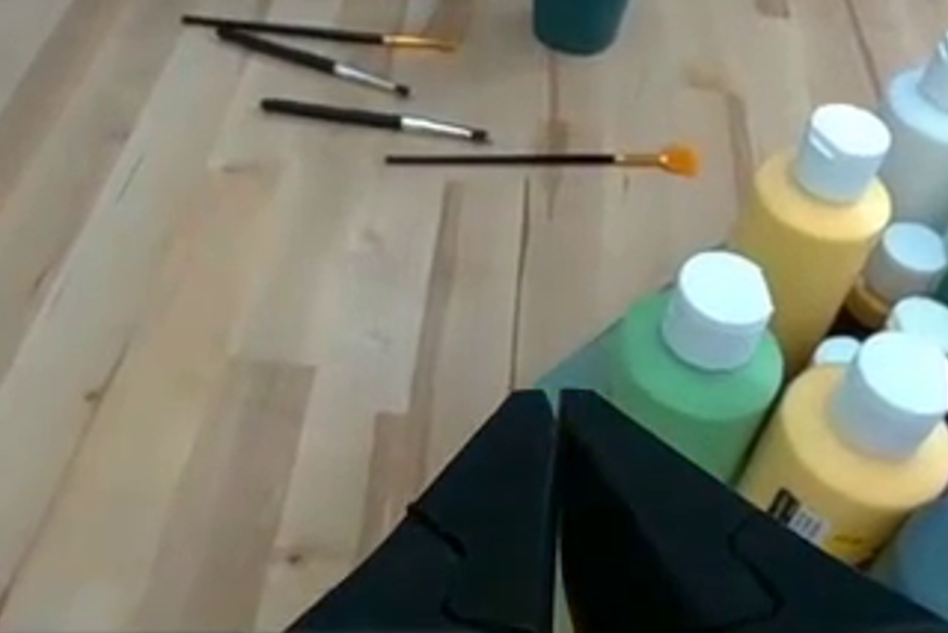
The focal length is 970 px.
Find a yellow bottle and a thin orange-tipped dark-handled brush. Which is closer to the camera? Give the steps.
Yellow bottle: at (854, 456), depth ~ 26.1 cm
Thin orange-tipped dark-handled brush: at (676, 158), depth ~ 55.6 cm
Comparison: 26.1 < 55.6
Closer to the camera: yellow bottle
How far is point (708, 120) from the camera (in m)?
0.586
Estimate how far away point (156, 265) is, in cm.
46.9
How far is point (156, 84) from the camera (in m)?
0.562
